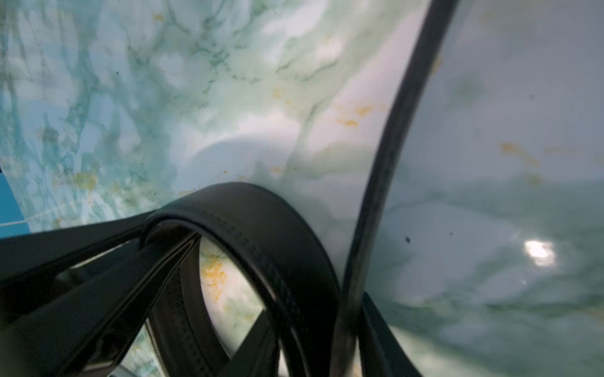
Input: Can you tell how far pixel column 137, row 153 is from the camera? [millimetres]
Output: 156mm
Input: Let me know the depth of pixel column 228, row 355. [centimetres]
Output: 16cm
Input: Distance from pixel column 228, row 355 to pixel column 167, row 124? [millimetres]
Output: 164mm
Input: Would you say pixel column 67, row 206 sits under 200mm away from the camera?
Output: no
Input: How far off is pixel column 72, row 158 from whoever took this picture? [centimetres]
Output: 21cm
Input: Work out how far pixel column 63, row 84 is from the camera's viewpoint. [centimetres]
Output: 19cm
